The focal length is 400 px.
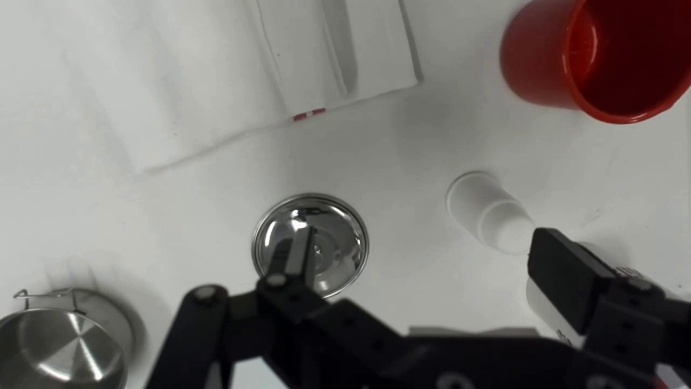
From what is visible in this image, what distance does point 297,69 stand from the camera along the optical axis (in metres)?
0.266

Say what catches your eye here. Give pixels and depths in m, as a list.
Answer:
- pot (76, 341): 0.315 m
- lid (340, 233): 0.319 m

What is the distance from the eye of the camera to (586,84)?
29.0cm

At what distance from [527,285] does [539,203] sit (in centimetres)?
7.8

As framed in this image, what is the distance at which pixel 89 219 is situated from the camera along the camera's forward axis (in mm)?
293

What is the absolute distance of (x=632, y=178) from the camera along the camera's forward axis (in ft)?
1.119

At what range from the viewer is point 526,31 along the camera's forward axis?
0.256 meters

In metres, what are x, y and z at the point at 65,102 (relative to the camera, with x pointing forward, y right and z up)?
(0.268, -0.190, 0.063)

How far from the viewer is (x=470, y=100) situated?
0.991 ft

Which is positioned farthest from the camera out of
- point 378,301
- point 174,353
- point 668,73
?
point 378,301

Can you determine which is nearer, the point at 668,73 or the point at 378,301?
the point at 668,73

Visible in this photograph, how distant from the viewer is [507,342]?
0.312ft

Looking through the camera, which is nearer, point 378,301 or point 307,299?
point 307,299

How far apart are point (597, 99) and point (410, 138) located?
12.7 centimetres

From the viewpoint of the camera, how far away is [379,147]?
0.304 m

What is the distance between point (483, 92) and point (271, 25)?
163 millimetres

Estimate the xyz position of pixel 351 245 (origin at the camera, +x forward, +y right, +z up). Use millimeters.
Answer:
(323, 4, -40)

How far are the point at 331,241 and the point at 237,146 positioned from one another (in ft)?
0.340
